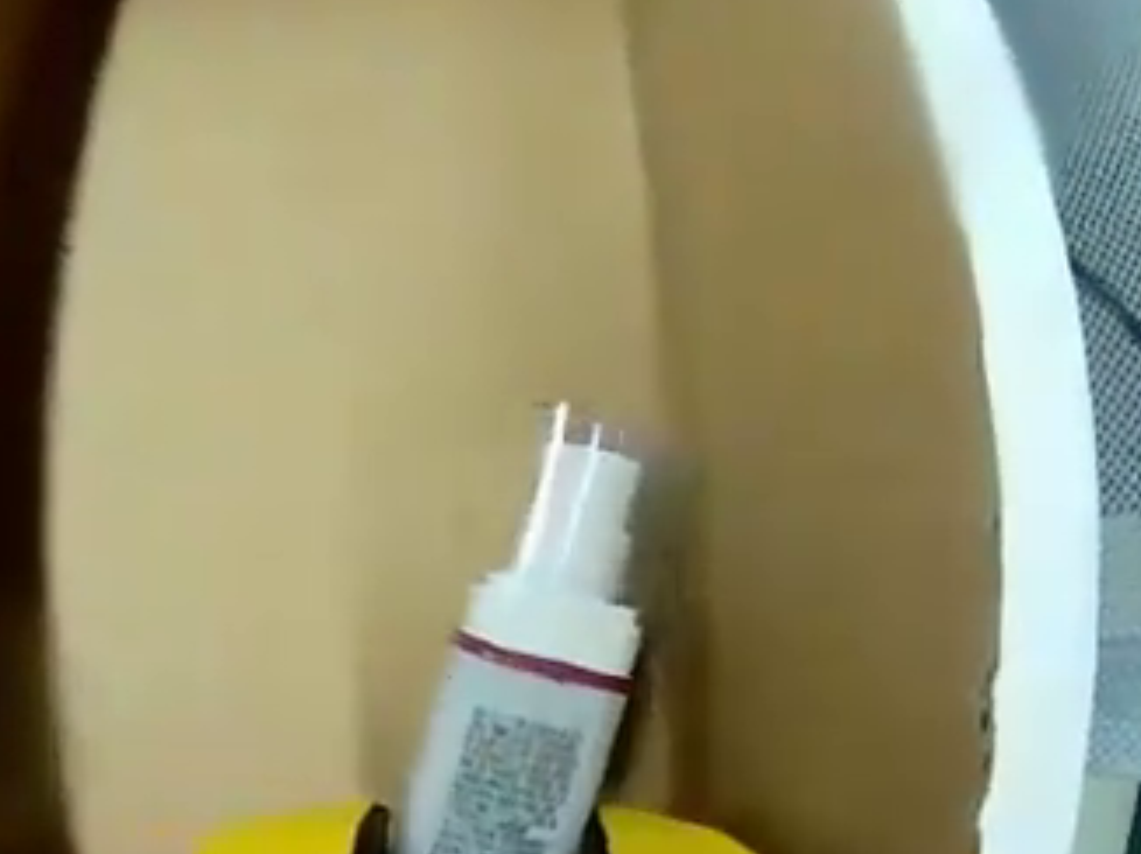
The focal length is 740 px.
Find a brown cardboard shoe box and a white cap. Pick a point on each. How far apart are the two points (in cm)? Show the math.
Brown cardboard shoe box: pixel (229, 78), depth ≈ 14.1 cm
White cap: pixel (572, 551), depth ≈ 10.5 cm
Offset across the image ≈ 12.1 cm
Depth offset = 14.1 − 10.5 = 3.6 cm
Distance = √(offset across the image² + depth offset²) = √(12.1² + 3.6²) = 12.6 cm
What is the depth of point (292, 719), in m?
0.130
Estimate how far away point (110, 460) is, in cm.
13.2
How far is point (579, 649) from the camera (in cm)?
10.1
